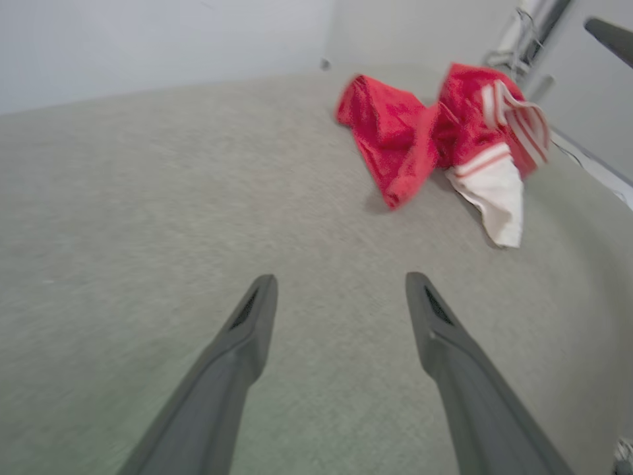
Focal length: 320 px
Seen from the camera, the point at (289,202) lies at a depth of 9.4 inches.
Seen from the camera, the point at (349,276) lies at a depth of 8.3 inches.
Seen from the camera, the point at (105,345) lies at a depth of 6.3 inches.
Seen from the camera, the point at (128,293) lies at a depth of 7.0 inches.
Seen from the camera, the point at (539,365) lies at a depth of 7.9 inches.
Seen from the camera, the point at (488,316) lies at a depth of 8.5 inches.
